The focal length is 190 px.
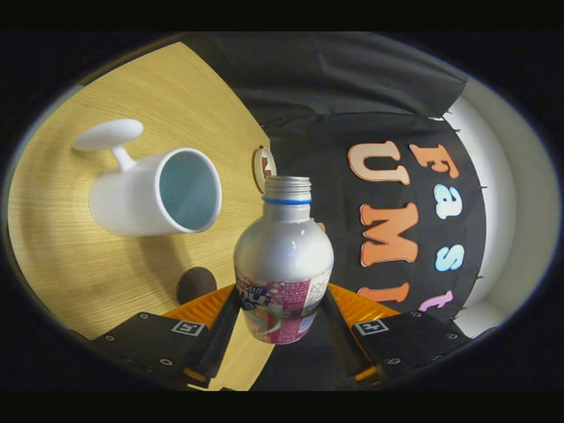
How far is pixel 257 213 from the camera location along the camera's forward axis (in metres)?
0.586

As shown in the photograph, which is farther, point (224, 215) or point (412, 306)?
point (412, 306)

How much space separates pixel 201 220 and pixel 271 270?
0.300 feet

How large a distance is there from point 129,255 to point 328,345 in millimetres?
996

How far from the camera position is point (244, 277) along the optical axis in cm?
9.7

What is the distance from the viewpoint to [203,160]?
140 millimetres

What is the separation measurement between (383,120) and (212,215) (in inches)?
39.98

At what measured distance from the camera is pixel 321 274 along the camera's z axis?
9.6cm

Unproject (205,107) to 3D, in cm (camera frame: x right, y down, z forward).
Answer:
(-13.9, -22.5, 28.8)

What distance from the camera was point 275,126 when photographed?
86.2 centimetres

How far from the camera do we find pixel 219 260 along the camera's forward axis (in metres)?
0.330

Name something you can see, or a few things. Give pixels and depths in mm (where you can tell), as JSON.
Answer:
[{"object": "round coaster", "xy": [264, 168]}, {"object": "bottle", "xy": [283, 261], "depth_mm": 90}, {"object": "white cup", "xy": [155, 194], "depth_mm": 91}]

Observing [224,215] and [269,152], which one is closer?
[224,215]

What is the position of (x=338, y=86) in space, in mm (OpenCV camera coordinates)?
(262, -663, 677)

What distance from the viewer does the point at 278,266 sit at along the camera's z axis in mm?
89

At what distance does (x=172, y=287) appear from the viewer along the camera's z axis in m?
0.195

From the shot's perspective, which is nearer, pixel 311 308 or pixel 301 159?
pixel 311 308
